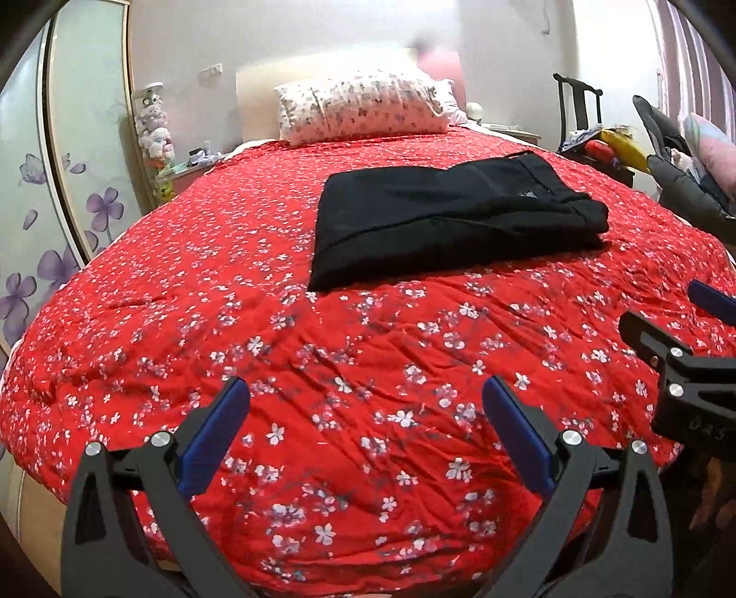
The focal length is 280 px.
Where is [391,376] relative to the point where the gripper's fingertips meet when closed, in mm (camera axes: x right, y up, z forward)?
(13, -3, 8)

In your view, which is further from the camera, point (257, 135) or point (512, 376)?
point (257, 135)

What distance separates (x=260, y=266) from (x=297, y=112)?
1.058 metres

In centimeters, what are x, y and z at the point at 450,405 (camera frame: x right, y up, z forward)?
(3.9, -4.8, 12.1)

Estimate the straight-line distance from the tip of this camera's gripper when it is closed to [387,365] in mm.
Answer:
17

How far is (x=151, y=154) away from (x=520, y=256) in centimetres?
217.6

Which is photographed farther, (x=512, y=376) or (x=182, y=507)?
(x=512, y=376)

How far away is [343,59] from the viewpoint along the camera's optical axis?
1.289 m

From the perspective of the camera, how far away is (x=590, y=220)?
0.200m

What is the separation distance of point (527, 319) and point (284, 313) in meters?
0.152

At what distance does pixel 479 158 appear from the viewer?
0.633 m

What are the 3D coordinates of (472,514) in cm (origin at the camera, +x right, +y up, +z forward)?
(4.2, -8.6, 8.4)

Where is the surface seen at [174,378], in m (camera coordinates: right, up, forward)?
(-0.123, -0.049, 0.145)

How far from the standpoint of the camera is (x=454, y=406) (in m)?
0.120

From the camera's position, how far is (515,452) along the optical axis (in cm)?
7.6

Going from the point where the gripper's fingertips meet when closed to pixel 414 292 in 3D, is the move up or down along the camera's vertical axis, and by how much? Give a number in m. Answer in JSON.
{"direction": "up", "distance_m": 0.041}

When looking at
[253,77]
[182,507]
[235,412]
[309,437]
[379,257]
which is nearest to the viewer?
[182,507]

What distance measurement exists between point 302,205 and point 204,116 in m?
1.823

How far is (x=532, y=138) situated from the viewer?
1.463 metres

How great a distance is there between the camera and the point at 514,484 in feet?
0.290

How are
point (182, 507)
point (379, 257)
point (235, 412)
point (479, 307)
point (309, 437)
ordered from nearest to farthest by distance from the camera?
point (182, 507) → point (235, 412) → point (309, 437) → point (479, 307) → point (379, 257)

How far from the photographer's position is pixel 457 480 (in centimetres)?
9.5

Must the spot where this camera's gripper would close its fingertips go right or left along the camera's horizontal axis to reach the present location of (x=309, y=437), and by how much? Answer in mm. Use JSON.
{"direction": "left", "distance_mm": 26}

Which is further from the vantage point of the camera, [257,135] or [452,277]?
[257,135]

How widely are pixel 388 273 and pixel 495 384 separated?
11.4cm

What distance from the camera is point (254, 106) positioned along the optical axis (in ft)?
4.495

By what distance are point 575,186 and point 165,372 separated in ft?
2.398
